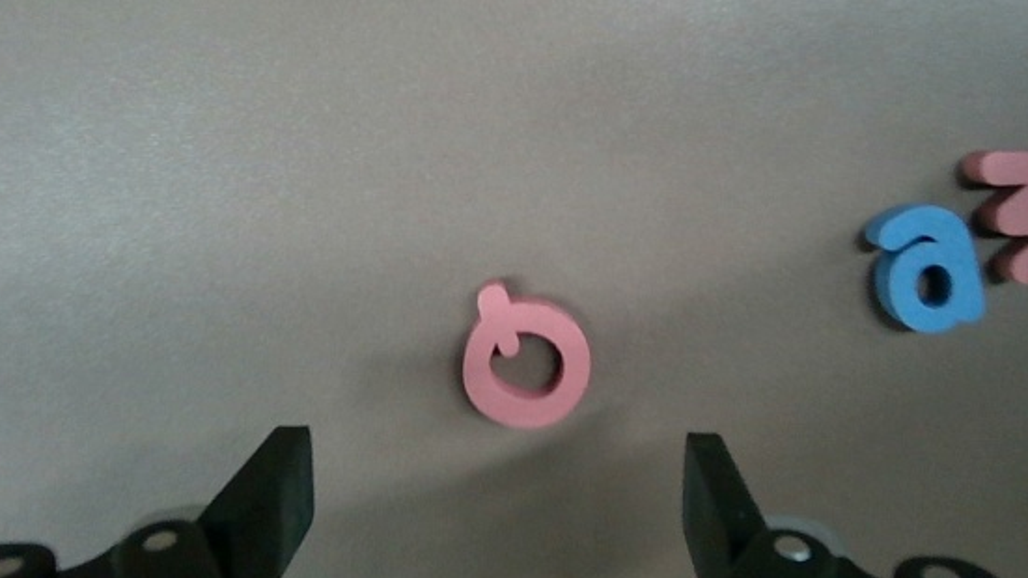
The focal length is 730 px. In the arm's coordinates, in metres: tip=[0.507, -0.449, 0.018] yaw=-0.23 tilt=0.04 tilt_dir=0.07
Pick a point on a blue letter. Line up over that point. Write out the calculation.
Blue letter: pixel (924, 239)
Where the gripper would land: (500, 429)
Gap right in the picture ≈ 0.111 m
Gap up in the picture ≈ 0.049 m
Picture right, in the arm's axes = (cos(yaw), sin(yaw)) = (cos(-0.23), sin(-0.23)) = (0.974, -0.228)
Picture up, in the arm's axes = (-sin(yaw), cos(yaw)) = (0.228, 0.974)
Move = gap right × picture right + gap up × picture up = 0.111 × (0.974, -0.228) + 0.049 × (0.228, 0.974) = (0.119, 0.022) m
New position = tip + move = (0.507, -0.449) + (0.119, 0.022) = (0.626, -0.427) m
Length of the move = √(0.119² + 0.022²) = 0.121 m
Lined up before the move (within 0.02 m)? 0.121 ≥ 0.02, so no
